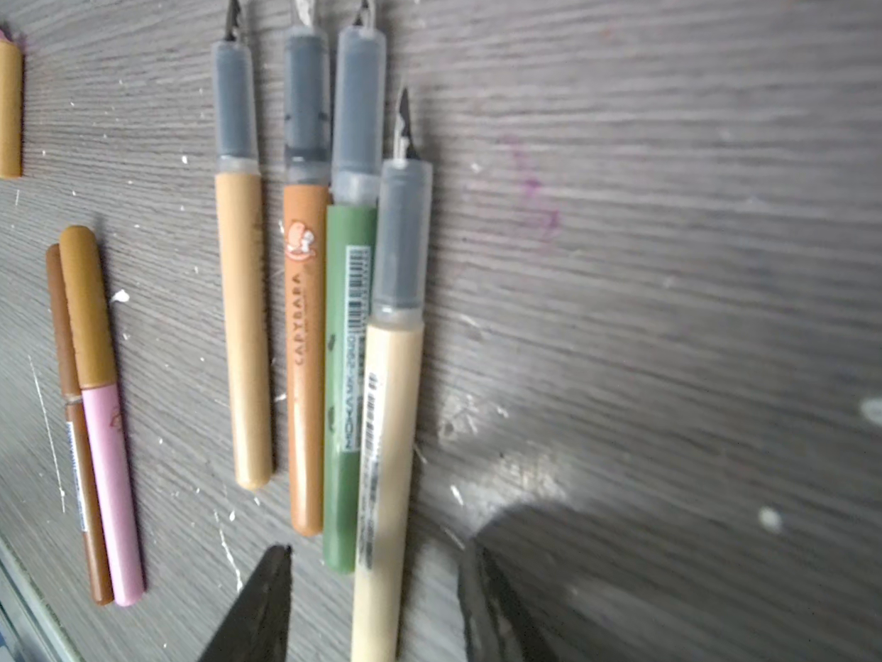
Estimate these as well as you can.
Prompt: What's the straight-line gap from fingertip to the pink pen at pixel (96, 417)? Reply in plain English.
Response: Close to 13.6 cm.

Prompt: What's the straight-line gap from fingertip to the cream pen at pixel (388, 479)? Reply in plain English.
Response: Close to 1.6 cm.

